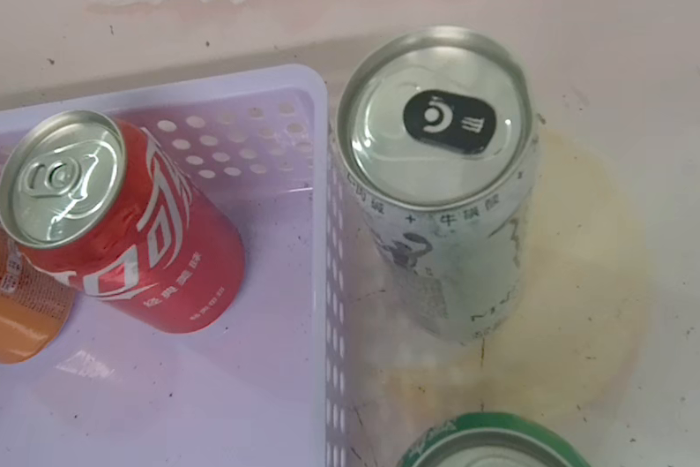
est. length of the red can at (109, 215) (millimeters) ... 118
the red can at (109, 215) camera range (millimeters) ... 216
